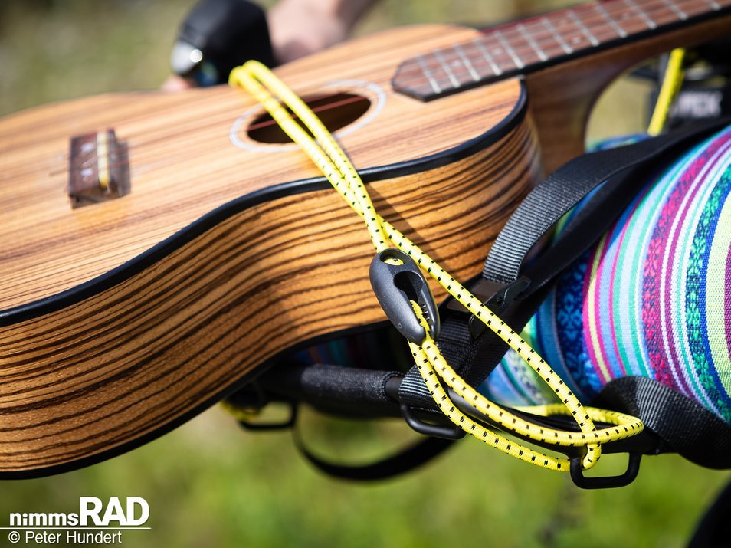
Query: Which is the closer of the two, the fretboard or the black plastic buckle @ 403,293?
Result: black plastic buckle
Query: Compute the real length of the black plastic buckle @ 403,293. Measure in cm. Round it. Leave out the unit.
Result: 5
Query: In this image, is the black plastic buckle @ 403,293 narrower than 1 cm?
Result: No.
